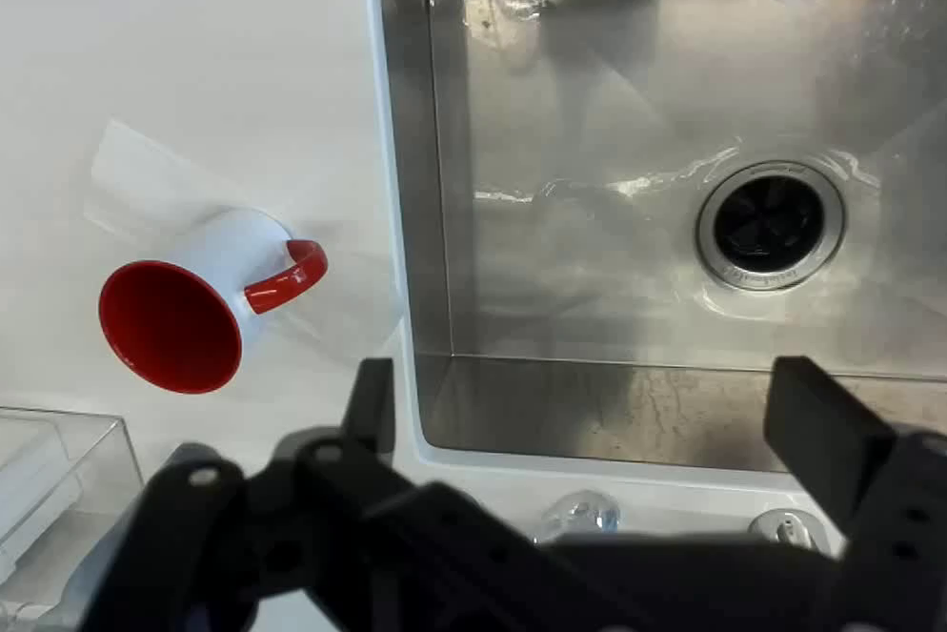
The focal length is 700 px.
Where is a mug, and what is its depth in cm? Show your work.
Pixel: (189, 301)
Edges: (132, 369), (269, 218)
Size in the image = √((269 - 132)² + (369 - 218)²) = 204 px
Actual size ≈ 12.9 cm
Depth = focal length × actual size / size in the image = 700 × 12.9 / 204 = 44.3 cm
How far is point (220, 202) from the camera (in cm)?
48.0
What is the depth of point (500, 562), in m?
0.084
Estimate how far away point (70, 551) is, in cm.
58.7
